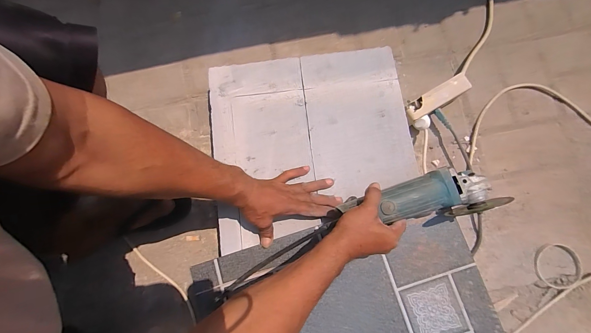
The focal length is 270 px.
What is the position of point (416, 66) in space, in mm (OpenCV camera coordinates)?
(300, -247, 672)

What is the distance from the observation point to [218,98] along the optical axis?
0.57m

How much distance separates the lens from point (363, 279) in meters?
0.49

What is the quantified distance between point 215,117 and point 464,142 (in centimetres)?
56.8

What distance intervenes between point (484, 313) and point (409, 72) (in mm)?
528

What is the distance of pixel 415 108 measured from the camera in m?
0.60

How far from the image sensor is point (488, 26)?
26.94 inches

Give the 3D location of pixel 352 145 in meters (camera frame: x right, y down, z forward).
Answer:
(0.117, -0.043, 0.554)

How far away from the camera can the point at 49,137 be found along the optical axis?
0.22m

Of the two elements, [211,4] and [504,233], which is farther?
[211,4]

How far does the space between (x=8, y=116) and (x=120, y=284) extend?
1.685ft

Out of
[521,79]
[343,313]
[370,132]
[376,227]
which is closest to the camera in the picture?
[376,227]

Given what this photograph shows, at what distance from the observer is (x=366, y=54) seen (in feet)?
1.94

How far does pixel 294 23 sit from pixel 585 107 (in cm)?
74.2

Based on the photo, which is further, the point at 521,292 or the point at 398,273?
the point at 521,292

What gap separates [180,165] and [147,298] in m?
0.41

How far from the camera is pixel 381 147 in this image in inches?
21.65

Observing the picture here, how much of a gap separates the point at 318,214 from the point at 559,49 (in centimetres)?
74.7

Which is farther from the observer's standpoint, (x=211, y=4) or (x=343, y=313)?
(x=211, y=4)

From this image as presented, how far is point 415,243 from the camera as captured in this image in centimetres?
50.5

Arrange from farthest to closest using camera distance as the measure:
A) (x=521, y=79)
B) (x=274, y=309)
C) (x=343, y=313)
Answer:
(x=521, y=79) > (x=343, y=313) > (x=274, y=309)

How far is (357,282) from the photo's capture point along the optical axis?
0.49 metres

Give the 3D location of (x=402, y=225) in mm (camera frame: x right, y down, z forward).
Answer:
(178, 98, 450)
